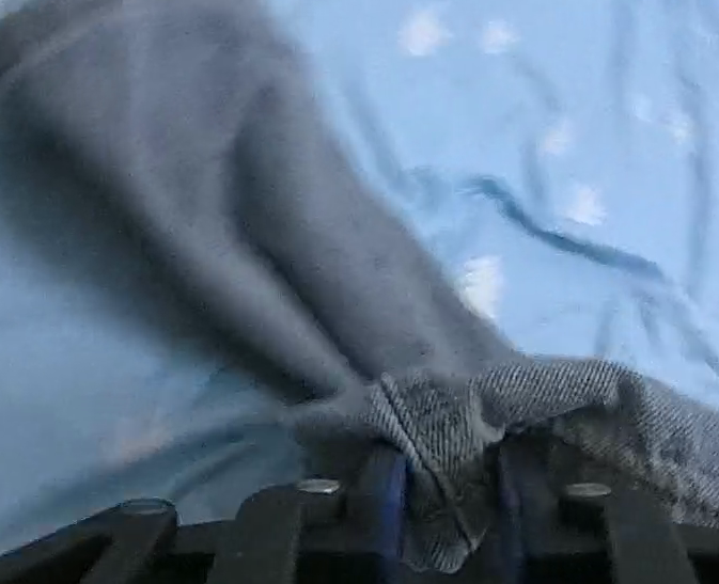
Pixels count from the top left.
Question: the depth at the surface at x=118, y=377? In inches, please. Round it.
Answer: 12 inches

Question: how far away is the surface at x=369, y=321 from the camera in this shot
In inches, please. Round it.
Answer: 12 inches

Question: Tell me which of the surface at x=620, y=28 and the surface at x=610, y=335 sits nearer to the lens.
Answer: The surface at x=610, y=335

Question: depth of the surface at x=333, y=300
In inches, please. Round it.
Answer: 12 inches

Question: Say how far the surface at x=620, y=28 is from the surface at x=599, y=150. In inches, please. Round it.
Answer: 5 inches

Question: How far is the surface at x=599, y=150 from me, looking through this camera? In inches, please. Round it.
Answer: 19 inches

